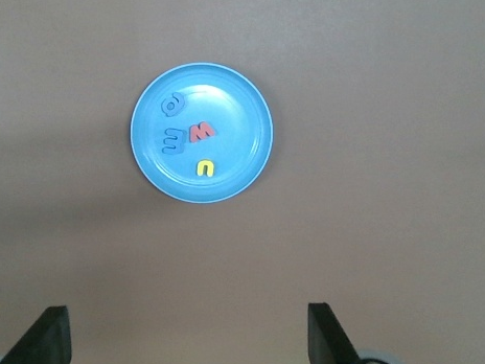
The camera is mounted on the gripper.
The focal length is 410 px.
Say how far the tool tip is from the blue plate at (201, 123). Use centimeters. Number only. 42.8
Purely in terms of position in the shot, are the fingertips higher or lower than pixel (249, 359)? higher
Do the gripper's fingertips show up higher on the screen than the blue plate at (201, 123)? no
